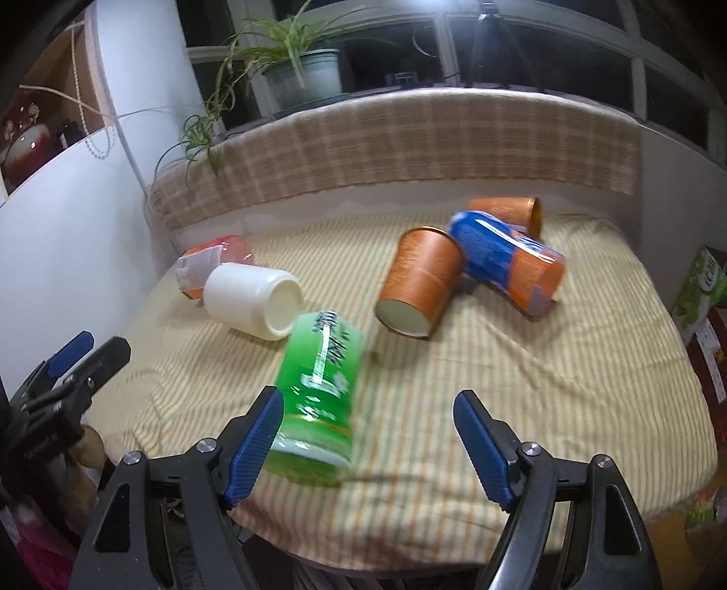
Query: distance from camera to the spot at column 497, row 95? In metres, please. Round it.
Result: 0.25 metres, roughly.
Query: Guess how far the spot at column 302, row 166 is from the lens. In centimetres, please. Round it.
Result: It's about 38 centimetres away.
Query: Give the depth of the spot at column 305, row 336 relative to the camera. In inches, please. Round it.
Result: The spot at column 305, row 336 sits about 8 inches away.
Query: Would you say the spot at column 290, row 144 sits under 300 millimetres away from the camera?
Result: No.
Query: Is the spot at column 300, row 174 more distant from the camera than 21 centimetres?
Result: Yes.
